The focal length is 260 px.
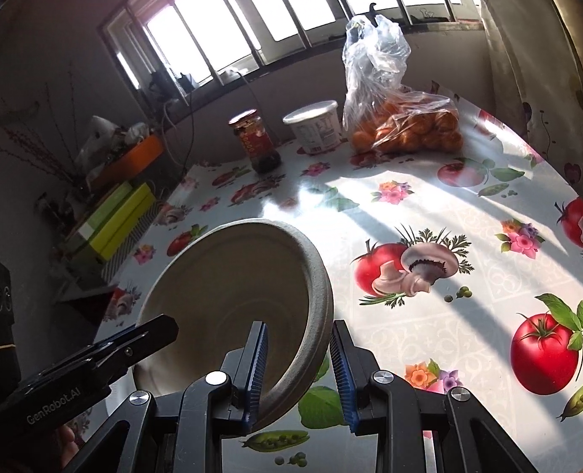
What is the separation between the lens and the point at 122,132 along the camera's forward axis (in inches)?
27.42

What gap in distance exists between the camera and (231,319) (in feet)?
0.573

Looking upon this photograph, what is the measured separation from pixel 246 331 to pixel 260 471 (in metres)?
0.116

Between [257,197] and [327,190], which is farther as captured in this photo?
[257,197]

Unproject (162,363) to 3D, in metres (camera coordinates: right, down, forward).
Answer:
(-0.085, 0.080, 0.139)

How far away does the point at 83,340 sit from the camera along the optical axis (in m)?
0.840

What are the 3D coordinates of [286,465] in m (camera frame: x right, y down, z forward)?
(-0.004, 0.164, 0.133)

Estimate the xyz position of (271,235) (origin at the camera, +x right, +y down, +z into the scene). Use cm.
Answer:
(-1.2, -0.1, 16.0)

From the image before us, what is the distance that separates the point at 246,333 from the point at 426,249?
0.185m

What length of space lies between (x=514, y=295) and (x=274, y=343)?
198mm

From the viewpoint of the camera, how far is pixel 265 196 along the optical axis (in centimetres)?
45.7

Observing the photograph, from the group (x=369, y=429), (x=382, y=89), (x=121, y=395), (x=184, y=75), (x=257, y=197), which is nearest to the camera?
(x=369, y=429)

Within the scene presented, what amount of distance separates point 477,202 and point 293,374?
280mm

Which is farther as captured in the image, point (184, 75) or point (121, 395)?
point (184, 75)

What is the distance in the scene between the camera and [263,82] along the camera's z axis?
0.634 m

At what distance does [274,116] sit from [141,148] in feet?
1.382

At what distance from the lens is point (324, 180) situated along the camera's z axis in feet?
1.372

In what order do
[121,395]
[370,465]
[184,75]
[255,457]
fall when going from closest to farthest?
[370,465]
[255,457]
[121,395]
[184,75]

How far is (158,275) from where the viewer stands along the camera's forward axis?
423 mm

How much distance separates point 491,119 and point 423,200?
0.239 m

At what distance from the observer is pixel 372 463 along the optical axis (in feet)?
0.375

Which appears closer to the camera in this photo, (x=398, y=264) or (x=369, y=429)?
(x=369, y=429)

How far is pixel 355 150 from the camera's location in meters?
0.435
